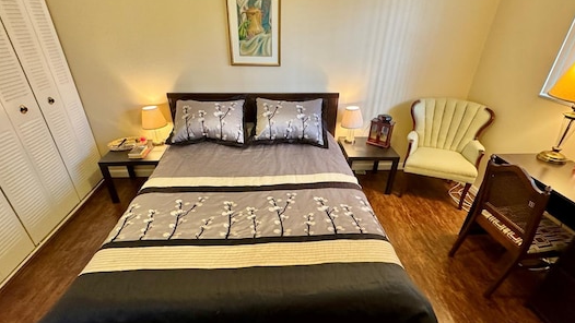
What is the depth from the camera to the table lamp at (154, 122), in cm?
243.2
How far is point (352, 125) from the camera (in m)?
2.586
